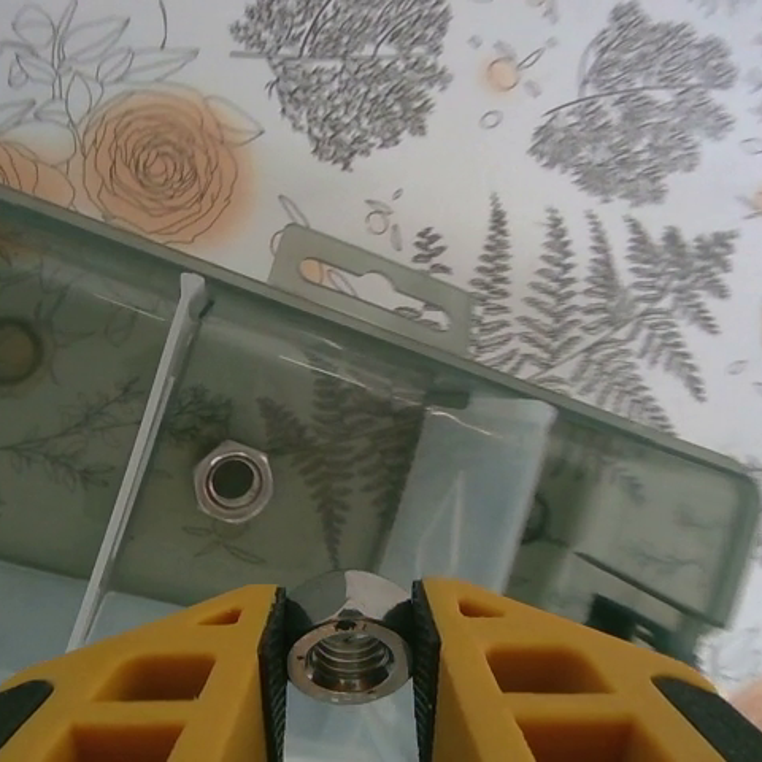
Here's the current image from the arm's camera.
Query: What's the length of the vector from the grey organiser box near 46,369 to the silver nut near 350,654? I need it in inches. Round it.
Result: ~4 in
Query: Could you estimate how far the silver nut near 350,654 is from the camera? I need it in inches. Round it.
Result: ~4 in
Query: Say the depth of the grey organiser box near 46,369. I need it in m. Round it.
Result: ~0.15 m
